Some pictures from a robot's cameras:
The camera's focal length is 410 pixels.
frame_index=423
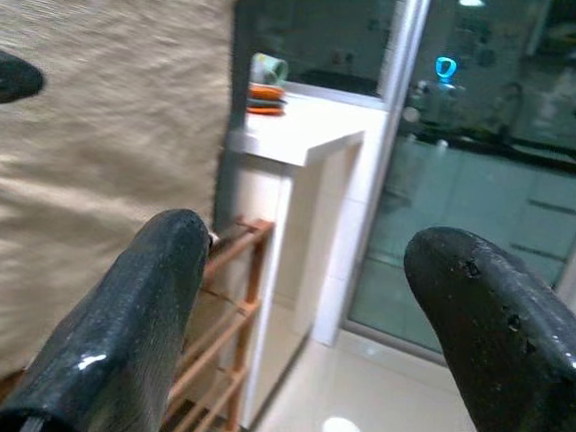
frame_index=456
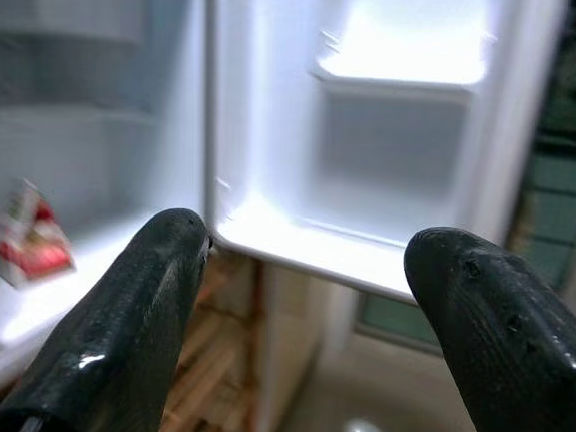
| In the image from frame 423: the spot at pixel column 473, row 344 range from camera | 3.1 inches |
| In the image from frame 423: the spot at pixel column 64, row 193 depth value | 14.0 inches |
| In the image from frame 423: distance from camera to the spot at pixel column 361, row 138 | 42.2 inches |
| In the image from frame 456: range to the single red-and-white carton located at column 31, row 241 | 17.1 inches |
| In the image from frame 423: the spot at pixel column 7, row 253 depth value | 12.7 inches |
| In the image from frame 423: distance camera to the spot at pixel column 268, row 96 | 39.1 inches |
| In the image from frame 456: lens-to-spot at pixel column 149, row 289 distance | 2.6 inches |
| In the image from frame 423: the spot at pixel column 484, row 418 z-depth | 3.0 inches |
